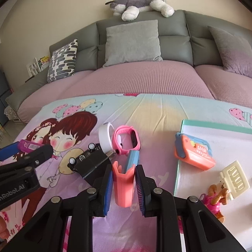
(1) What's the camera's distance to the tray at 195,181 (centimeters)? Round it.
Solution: 14 cm.
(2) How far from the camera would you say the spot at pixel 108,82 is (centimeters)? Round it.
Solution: 51 cm.
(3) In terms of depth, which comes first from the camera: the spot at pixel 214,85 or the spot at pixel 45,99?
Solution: The spot at pixel 214,85.
